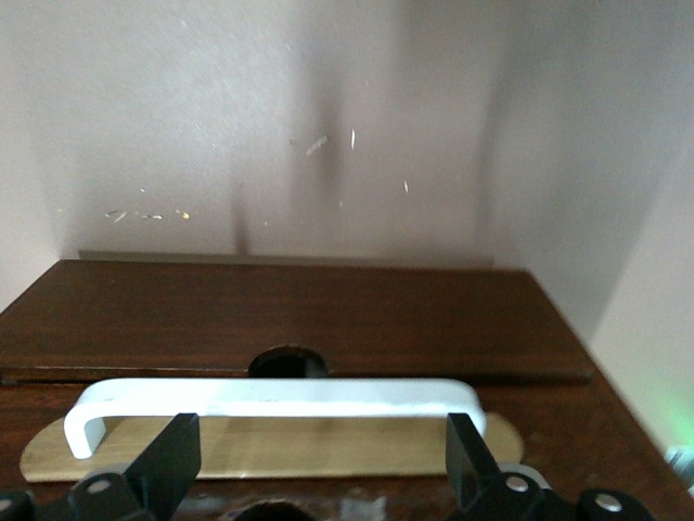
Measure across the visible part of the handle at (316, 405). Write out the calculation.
Actual size ≈ 16.0 cm
Edges: (65, 421), (476, 396)
Size in pixels = √((476 - 65)² + (421 - 396)²) = 412 px
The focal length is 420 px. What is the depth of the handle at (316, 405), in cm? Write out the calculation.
Distance = focal length · actual size / size in pixels = 420 · 16.0 / 412 = 16.3 cm
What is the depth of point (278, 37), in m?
0.232
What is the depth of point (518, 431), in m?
0.191
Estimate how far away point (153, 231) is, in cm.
28.9
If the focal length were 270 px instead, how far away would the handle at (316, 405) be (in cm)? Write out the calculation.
Distance = focal length · actual size / size in pixels = 270 · 16.0 / 412 = 10.5 cm
